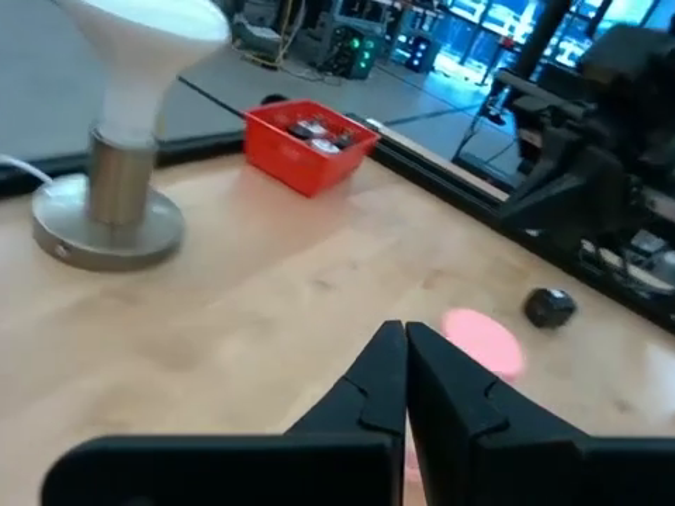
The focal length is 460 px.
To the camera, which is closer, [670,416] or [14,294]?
[14,294]

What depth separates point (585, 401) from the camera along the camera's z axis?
372 mm

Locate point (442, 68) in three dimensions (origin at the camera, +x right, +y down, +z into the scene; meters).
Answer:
(1.175, -2.062, 5.036)

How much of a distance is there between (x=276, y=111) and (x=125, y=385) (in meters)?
0.38

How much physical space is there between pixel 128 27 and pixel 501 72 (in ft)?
3.13

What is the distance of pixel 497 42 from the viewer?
186.11 inches

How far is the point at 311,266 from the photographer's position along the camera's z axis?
15.62 inches

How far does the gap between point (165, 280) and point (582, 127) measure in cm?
30.8

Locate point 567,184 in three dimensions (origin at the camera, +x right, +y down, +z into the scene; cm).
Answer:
(15.0, -4.4, 28.9)

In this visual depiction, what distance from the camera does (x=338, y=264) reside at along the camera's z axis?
413 mm

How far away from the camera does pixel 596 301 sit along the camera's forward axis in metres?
0.54

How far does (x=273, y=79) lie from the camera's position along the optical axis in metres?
3.99

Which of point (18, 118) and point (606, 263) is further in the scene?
point (18, 118)

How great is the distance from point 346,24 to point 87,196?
4.97 meters

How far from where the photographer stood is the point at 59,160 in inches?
14.29

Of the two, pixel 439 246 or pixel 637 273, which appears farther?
pixel 637 273

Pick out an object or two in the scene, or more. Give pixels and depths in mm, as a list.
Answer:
- disc (483,338): 221 mm

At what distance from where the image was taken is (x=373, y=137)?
56.7 centimetres
